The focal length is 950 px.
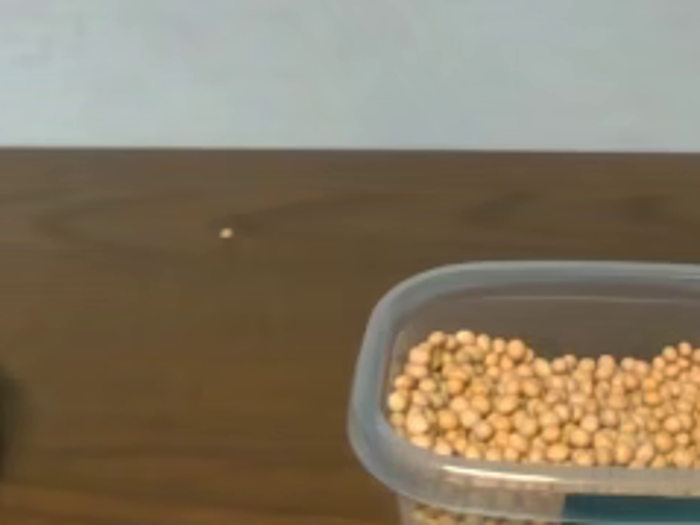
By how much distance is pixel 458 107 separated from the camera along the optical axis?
0.613 metres

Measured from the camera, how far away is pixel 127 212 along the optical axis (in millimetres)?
568

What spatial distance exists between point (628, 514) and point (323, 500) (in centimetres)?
13.1

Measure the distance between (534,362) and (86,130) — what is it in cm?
42.1

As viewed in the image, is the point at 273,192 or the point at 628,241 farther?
the point at 273,192

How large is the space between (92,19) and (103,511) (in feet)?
1.171

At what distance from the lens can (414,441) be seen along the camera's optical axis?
27.2cm

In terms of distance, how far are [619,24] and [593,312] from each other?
30.4cm

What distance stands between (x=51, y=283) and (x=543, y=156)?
30.4 cm

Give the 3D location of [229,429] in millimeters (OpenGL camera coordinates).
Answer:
(-46, -67, -386)

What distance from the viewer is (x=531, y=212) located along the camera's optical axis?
1.757ft

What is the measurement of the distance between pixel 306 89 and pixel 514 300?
319 millimetres

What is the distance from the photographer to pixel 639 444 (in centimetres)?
26.9

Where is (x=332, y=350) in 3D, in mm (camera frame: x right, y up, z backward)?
(-6, -39, -427)

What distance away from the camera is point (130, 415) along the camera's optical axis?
1.311ft

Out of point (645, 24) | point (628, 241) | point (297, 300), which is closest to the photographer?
point (297, 300)

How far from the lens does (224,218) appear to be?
55.1cm

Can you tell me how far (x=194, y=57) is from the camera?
2.018 ft

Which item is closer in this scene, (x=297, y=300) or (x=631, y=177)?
(x=297, y=300)

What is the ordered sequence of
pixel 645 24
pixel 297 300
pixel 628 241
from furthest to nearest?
pixel 645 24 → pixel 628 241 → pixel 297 300

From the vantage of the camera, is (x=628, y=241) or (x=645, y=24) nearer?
(x=628, y=241)

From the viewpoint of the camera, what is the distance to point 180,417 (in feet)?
1.294

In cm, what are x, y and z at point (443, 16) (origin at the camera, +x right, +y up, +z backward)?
(6.0, 15.1, -58.6)
